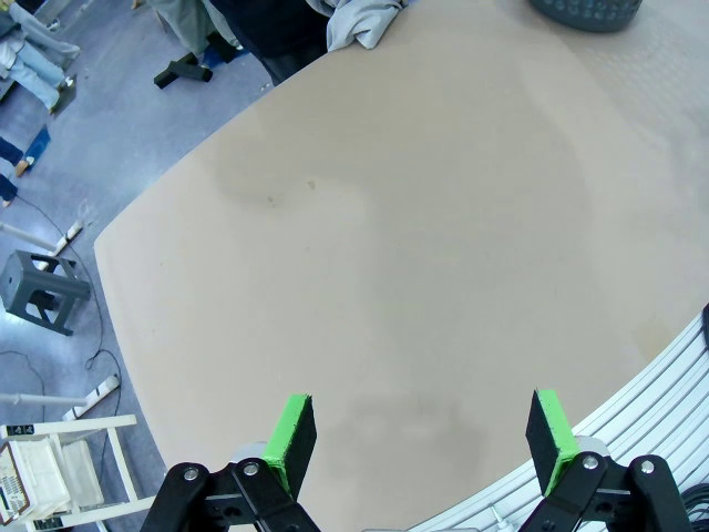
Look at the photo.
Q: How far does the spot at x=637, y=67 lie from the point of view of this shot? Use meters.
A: Maybe 0.402 meters.
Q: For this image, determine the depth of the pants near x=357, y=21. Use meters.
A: It's roughly 0.498 meters from the lens.
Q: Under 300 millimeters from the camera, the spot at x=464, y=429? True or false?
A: false
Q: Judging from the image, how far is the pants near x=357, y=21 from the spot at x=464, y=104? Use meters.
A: Just about 0.205 meters.
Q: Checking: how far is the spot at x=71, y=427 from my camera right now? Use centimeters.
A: Somewhere near 119.3 centimeters.
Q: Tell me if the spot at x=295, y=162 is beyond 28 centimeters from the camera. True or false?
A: true
